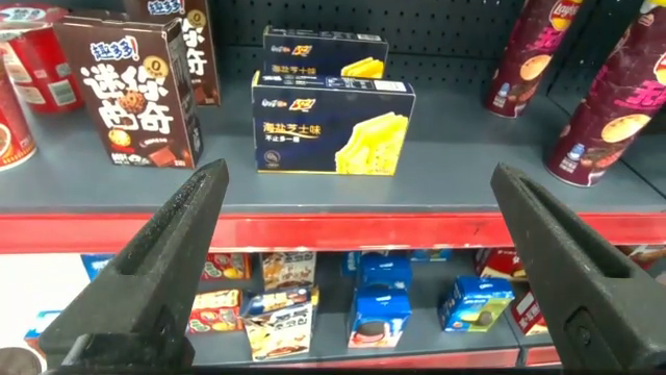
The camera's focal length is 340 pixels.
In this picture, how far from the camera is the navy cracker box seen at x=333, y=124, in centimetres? Estimated at 35.5 cm.
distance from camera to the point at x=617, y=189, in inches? 17.9 in from the camera.
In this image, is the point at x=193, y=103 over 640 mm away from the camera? No
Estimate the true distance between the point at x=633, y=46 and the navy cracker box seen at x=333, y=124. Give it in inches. My estimate is 12.0 in.
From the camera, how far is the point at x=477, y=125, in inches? 20.8 in.
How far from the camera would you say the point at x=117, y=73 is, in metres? Looks like 0.304 m.
